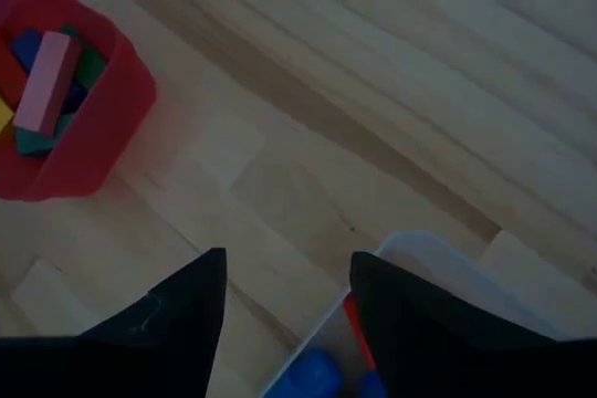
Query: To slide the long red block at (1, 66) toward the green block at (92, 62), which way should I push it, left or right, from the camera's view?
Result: right
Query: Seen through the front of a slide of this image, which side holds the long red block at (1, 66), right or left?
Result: left
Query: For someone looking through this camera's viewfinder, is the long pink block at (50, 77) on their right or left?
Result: left
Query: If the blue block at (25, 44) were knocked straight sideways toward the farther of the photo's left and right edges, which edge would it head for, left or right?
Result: right
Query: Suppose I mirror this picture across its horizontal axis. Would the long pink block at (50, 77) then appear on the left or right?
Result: left
